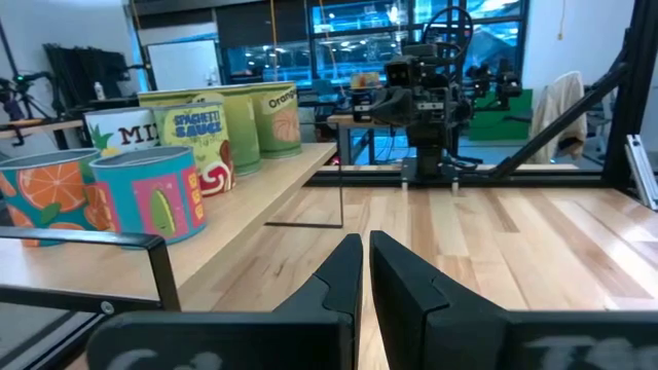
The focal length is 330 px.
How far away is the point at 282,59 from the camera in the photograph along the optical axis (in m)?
4.387

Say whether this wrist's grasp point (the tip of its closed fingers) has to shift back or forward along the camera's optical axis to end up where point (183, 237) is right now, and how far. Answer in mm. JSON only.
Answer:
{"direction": "forward", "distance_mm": 115}

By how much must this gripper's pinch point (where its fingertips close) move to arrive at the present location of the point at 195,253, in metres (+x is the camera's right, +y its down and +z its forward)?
(-0.095, 0.022, 0.097)

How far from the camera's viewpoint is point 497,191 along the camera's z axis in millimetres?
689

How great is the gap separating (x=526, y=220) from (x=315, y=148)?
0.374 meters

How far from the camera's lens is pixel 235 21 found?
4371mm

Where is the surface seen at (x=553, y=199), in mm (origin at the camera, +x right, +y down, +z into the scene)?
(422, 23, 629)

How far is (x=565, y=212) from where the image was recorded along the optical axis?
57.6 cm

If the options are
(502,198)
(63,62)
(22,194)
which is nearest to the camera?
(22,194)

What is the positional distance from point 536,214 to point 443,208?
0.506 feet

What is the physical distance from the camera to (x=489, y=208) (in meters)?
0.616

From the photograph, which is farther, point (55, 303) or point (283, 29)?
point (283, 29)

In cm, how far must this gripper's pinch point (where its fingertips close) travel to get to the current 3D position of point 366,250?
37.8

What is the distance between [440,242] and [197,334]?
507 mm

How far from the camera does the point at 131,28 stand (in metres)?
4.395

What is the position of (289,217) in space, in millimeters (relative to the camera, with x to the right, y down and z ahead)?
(-81, 56, 634)

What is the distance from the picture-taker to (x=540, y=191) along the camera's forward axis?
2.211 ft

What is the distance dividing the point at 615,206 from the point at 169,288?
721 millimetres

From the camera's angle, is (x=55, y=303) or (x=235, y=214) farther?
(x=235, y=214)

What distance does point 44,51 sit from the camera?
3356 mm

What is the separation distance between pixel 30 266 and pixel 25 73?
424.6cm

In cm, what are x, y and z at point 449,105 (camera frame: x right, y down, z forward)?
(19.4, -13.7, 54.9)

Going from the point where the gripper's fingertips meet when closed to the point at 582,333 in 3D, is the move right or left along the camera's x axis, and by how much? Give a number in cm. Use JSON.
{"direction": "right", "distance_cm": 1.7}

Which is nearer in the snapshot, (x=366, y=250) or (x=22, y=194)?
(x=22, y=194)

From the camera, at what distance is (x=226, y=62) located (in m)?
4.516

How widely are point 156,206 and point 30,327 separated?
0.891ft

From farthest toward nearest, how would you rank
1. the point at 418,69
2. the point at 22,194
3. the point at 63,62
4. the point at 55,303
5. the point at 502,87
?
1. the point at 63,62
2. the point at 502,87
3. the point at 418,69
4. the point at 22,194
5. the point at 55,303
